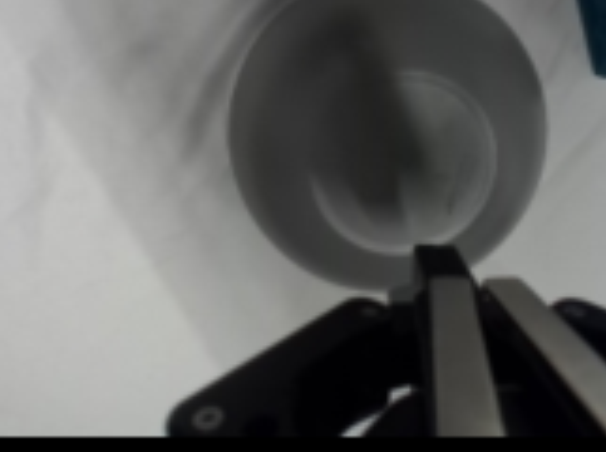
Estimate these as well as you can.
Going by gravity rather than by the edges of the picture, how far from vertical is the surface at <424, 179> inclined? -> 87°.
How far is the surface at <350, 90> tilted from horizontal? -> 25°.
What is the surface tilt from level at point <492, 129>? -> 38°.
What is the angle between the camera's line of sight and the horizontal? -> 69°.
